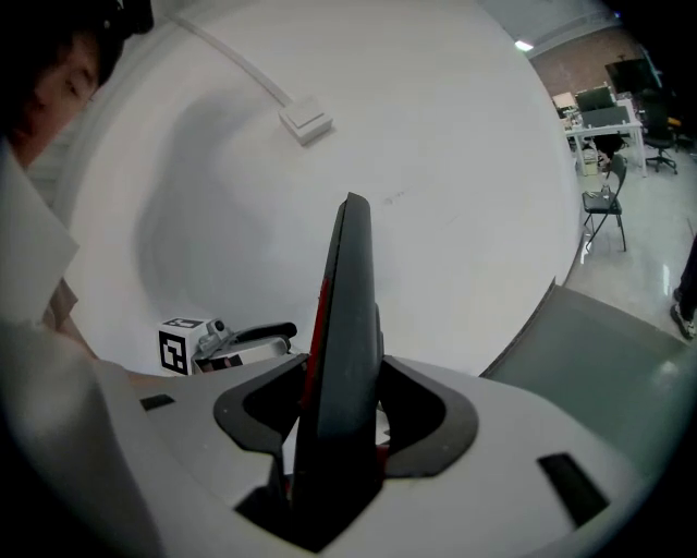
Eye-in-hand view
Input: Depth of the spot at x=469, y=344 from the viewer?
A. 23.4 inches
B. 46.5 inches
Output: A. 23.4 inches
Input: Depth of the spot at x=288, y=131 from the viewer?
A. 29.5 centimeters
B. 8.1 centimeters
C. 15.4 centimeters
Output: A. 29.5 centimeters
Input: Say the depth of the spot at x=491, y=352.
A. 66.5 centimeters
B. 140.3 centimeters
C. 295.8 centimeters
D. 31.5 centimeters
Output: A. 66.5 centimeters
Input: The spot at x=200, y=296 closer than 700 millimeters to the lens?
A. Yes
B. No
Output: A. Yes
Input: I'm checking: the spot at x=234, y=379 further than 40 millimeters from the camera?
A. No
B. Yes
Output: B. Yes
